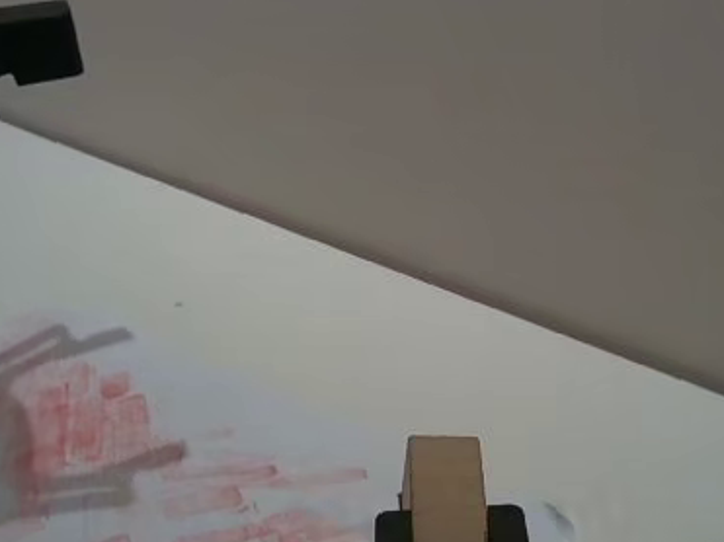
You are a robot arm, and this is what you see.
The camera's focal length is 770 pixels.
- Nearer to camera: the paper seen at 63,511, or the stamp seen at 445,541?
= stamp
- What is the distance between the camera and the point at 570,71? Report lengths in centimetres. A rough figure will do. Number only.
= 37
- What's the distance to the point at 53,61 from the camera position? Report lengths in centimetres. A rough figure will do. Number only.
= 22
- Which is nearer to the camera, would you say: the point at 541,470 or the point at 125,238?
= point at 541,470
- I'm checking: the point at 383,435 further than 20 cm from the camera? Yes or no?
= yes
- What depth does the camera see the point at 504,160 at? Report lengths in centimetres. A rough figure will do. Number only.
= 41
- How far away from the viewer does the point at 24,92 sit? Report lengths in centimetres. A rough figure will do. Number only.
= 59
